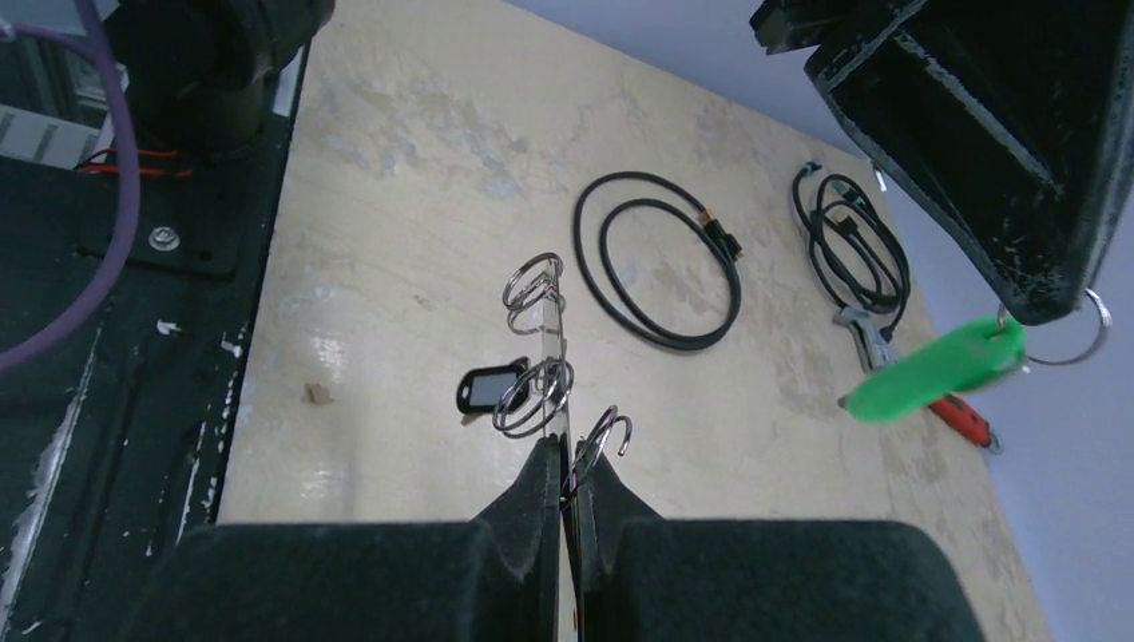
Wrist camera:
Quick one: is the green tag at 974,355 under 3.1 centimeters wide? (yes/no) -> Yes
